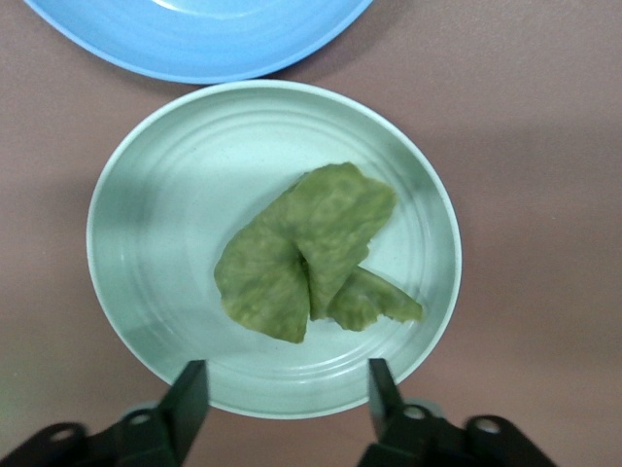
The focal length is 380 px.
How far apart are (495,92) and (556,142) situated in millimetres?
43

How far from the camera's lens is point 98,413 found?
11.16 inches

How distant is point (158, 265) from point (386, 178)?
0.14m

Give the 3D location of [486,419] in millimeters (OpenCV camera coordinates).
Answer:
(48, 51, 104)

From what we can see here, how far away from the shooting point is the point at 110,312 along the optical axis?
21.1 centimetres

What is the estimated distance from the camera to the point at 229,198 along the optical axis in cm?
21.2

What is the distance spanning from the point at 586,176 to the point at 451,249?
8.5 centimetres

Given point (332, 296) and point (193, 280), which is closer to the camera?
point (332, 296)

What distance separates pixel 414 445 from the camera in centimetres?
9.4

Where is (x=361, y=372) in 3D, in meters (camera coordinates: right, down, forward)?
(0.030, 0.086, 0.235)

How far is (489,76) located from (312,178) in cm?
10.2

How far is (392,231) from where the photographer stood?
0.673 ft

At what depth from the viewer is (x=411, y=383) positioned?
256 millimetres

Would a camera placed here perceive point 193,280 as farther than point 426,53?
Yes

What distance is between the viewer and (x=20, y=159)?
21.4 centimetres

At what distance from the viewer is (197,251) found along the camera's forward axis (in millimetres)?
224

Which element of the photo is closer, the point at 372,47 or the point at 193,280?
the point at 372,47

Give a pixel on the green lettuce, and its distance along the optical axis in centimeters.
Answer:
(311, 253), 18.1 centimeters

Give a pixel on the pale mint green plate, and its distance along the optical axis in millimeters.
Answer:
[146,244], 217 millimeters
